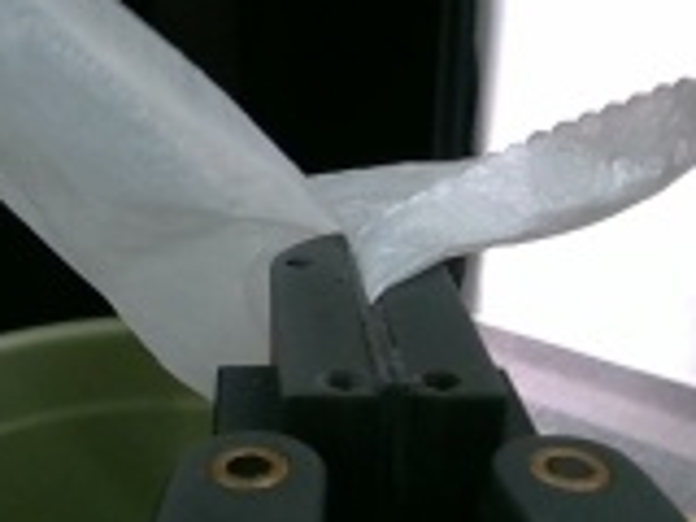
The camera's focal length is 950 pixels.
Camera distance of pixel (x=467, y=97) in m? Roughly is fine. 1.7
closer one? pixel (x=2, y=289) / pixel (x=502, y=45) pixel (x=2, y=289)
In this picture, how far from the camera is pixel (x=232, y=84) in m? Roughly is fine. 1.7
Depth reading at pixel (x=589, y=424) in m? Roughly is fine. 1.9
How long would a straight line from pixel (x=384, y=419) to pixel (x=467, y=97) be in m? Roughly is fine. 1.6
